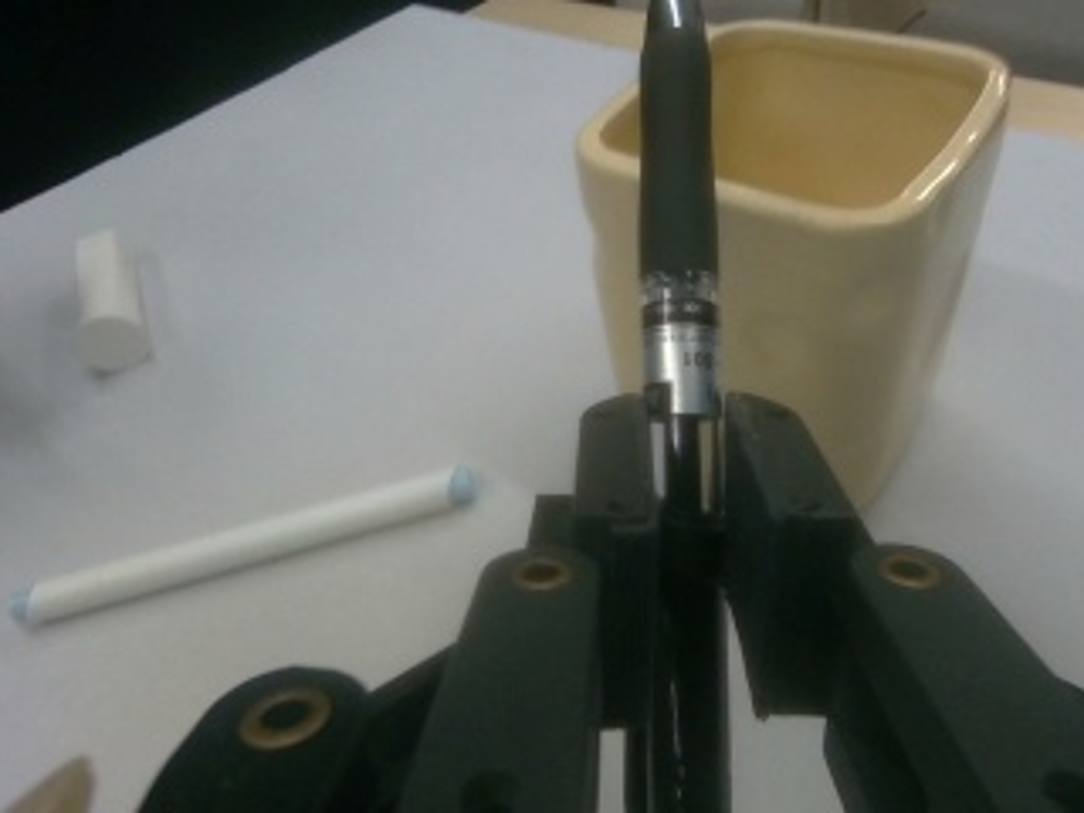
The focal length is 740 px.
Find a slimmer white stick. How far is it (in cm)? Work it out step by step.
Pixel: (93, 587)
Edge pixels: (11, 611), (472, 483)
Apparent span = √((472 - 11)² + (611 - 483)²) = 478 px
Physical span ≈ 14.8 cm
Depth = focal length · physical span / apparent span = 740 · 14.8 / 478 = 22.9 cm
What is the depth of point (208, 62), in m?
0.73
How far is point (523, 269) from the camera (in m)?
0.33
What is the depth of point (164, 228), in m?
0.39
